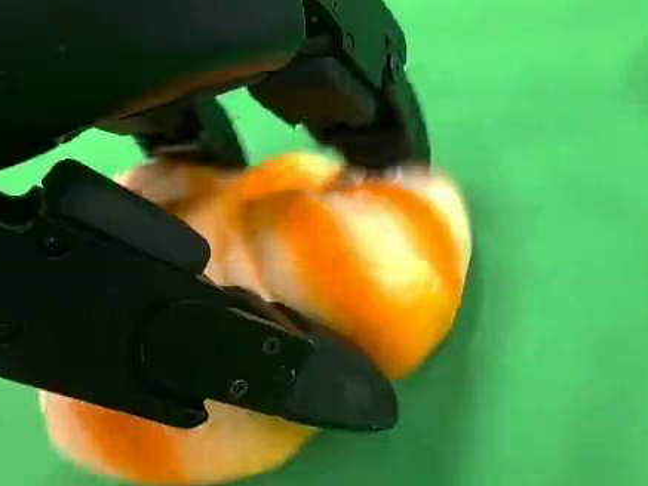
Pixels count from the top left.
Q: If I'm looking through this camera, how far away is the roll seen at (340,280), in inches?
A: 4.8 in, roughly.
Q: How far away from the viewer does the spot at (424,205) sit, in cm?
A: Maybe 13.2 cm.
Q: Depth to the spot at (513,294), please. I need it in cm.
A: 13.9 cm from the camera.
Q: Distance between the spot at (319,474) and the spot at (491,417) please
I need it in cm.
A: Roughly 3.8 cm in a straight line.
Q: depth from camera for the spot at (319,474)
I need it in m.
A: Somewhere near 0.126 m.
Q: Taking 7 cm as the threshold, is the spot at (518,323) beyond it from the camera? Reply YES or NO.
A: YES
